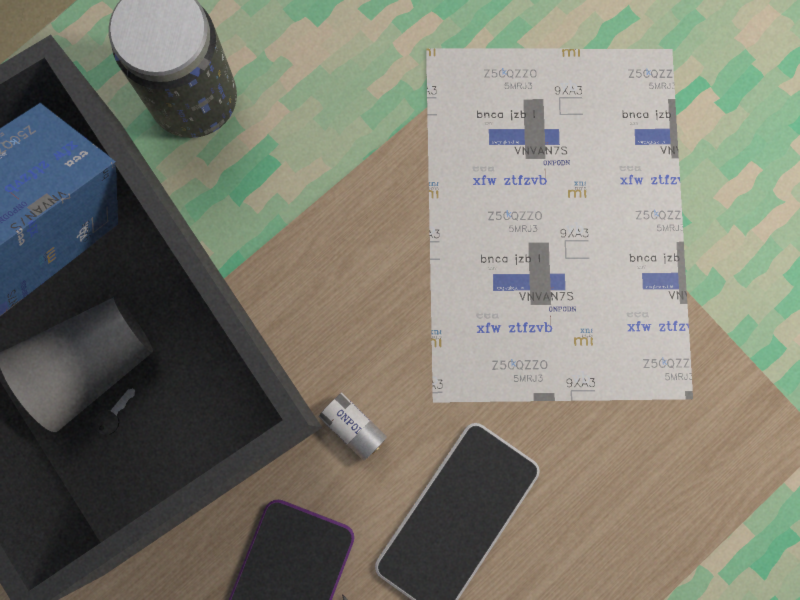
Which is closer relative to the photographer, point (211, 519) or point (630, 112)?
point (211, 519)

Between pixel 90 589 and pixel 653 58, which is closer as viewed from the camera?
pixel 90 589

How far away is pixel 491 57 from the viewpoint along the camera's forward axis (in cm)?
77.7

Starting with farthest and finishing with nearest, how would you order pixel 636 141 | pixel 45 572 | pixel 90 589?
pixel 636 141
pixel 90 589
pixel 45 572

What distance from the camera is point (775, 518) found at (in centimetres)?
73.1

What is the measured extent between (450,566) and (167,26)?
0.447 metres

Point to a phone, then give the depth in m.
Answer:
[457, 517], 0.713 m

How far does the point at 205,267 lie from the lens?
1.903 ft

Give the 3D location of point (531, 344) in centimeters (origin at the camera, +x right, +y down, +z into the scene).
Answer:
(10.6, 3.6, 74.3)

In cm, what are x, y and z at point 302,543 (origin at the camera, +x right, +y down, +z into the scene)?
(-7.5, 18.7, 70.6)

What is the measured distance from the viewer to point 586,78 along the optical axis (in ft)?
2.550

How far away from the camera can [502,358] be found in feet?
2.428

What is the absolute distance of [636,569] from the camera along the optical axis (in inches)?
28.34

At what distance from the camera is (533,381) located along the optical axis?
738 millimetres

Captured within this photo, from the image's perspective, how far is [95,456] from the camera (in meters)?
0.715

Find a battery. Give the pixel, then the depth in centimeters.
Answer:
(352, 426), 70.3 centimeters

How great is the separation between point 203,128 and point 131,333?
18.0cm

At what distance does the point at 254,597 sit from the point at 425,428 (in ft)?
0.600

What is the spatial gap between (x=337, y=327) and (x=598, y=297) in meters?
0.214
